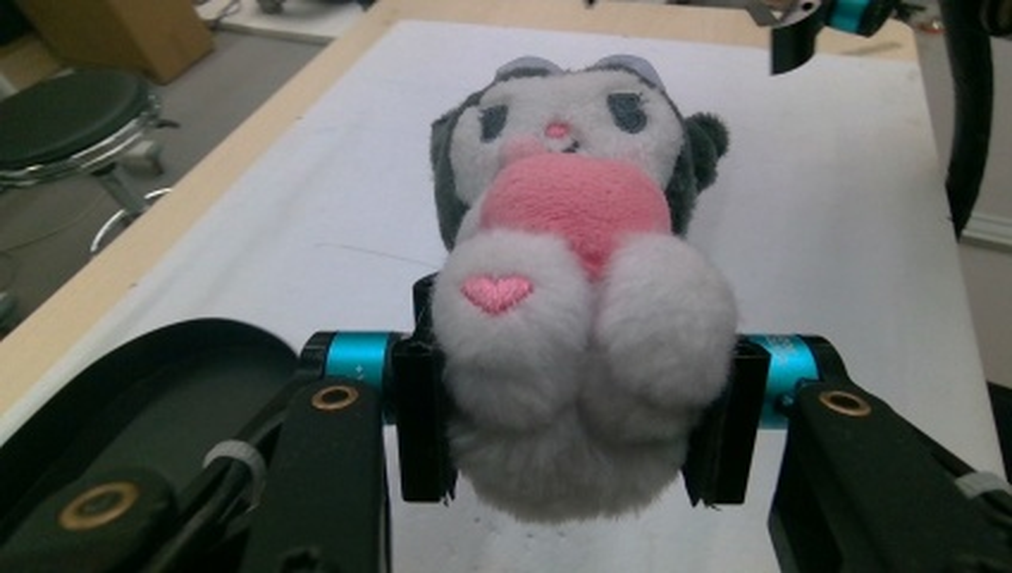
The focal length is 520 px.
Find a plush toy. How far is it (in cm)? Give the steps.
Location: (585, 316)
Edge pixels: (434, 292), (726, 285)
Span in pixels = sqrt((726 - 434)**2 + (292 - 285)**2) = 292 px
Physical span ~ 4.1 cm
Distance = focal length * physical span / span in pixels = 520 * 4.1 / 292 = 7.3 cm
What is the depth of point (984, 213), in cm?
96.0
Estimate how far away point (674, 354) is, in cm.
6.7
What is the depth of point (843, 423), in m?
0.066
